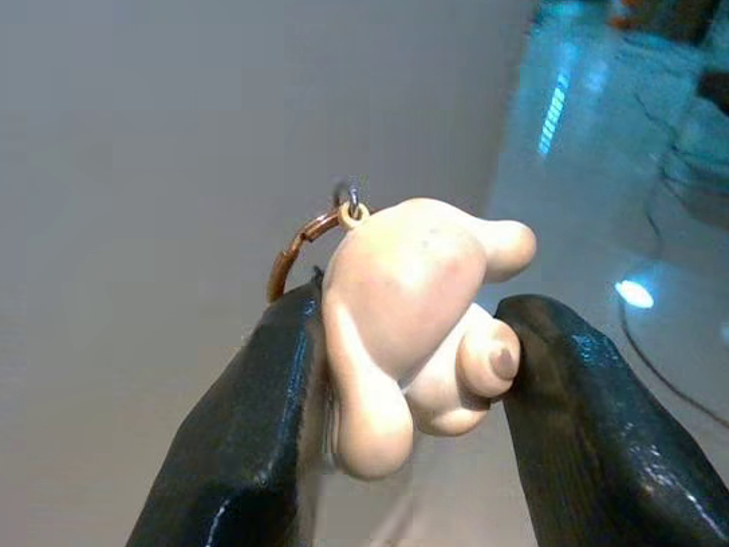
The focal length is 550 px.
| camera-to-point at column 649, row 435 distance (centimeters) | 6.2 |
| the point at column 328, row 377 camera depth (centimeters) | 8.7 |
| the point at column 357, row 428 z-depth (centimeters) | 8.2 |
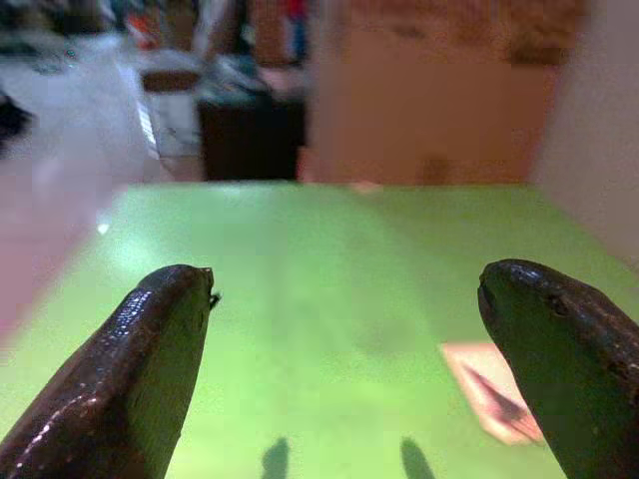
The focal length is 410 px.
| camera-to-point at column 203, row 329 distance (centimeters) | 9.8 |
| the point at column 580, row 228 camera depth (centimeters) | 53.2 |
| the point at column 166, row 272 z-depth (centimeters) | 8.7 |
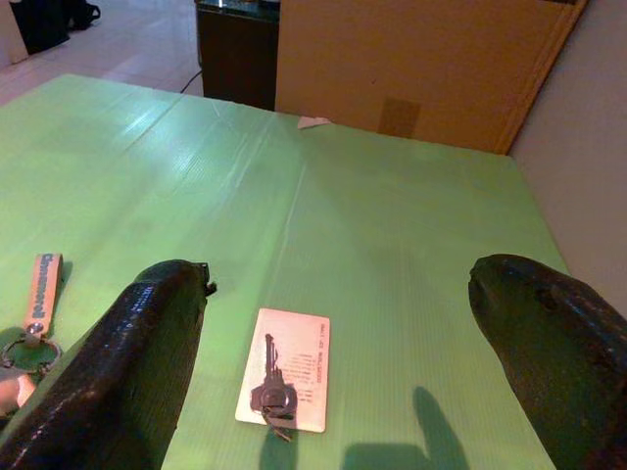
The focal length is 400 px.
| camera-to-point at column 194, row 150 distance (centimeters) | 43.9 |
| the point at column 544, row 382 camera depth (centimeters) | 7.5 |
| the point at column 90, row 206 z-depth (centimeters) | 34.3 |
